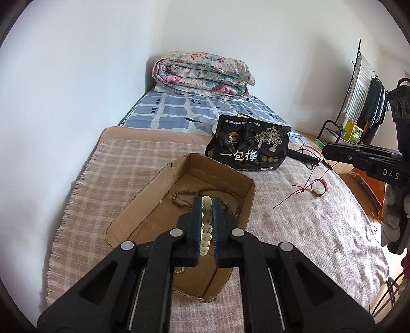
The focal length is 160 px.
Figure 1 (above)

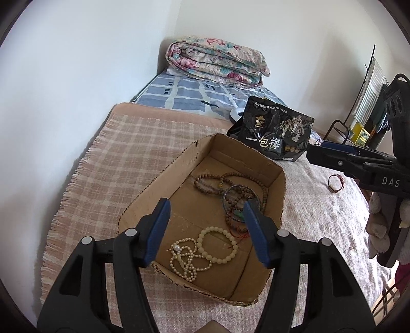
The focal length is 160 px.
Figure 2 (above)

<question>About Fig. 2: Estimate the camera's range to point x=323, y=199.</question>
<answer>It's 0.338m away.</answer>
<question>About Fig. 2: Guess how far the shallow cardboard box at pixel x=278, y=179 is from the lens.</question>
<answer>I'd say 0.289m.</answer>
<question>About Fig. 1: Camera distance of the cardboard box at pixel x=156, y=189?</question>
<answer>Maybe 0.284m.</answer>
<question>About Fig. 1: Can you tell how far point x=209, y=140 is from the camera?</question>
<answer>Point x=209, y=140 sits about 0.545m away.</answer>
